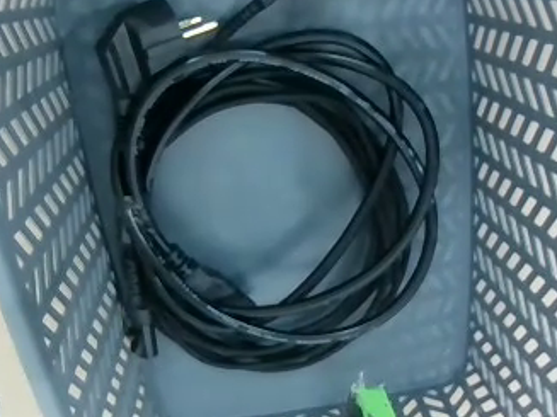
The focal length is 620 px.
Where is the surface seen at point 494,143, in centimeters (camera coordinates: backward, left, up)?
(-29.3, -10.7, 3.2)

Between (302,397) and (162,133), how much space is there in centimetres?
19.0

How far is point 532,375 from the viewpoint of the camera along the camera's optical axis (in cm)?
28.7

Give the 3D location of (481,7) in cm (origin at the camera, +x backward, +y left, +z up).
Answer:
(-27.5, -9.7, 9.6)

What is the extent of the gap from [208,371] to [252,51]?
0.19 metres

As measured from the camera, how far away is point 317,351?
1.113ft

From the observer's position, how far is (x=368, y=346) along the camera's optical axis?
14.40 inches

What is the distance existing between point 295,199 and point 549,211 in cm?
13.2

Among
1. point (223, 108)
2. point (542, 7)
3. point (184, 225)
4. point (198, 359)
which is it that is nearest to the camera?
point (542, 7)

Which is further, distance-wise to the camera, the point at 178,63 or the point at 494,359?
the point at 494,359

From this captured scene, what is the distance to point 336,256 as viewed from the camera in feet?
1.01

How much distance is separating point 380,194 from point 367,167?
0.02m

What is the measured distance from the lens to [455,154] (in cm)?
32.3

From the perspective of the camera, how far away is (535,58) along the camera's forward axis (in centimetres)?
23.8

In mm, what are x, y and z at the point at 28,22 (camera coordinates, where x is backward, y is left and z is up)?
(-239, 105, 79)

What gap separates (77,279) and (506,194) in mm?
207

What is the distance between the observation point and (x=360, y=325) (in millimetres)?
313

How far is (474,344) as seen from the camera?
36.2 cm

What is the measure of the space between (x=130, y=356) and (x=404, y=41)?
224mm

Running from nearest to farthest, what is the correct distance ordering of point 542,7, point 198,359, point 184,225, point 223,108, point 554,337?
point 542,7
point 554,337
point 223,108
point 184,225
point 198,359

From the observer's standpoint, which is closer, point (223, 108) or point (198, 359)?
point (223, 108)

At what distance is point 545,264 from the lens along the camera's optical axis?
25.9 cm

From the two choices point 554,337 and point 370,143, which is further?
point 370,143
